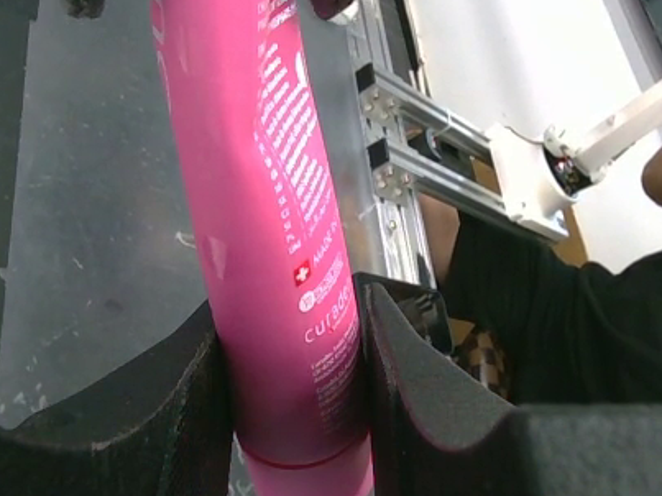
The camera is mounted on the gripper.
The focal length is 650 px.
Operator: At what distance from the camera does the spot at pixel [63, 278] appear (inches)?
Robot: The spot at pixel [63, 278] sits about 16.3 in away.
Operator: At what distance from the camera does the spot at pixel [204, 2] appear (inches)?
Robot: The spot at pixel [204, 2] sits about 3.1 in away.
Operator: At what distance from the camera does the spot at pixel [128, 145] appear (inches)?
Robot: The spot at pixel [128, 145] sits about 19.3 in away.
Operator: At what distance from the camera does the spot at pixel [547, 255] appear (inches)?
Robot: The spot at pixel [547, 255] sits about 39.9 in away.
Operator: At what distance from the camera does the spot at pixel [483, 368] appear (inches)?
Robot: The spot at pixel [483, 368] sits about 40.8 in away.
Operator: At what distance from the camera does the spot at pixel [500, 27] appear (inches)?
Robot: The spot at pixel [500, 27] sits about 97.5 in away.
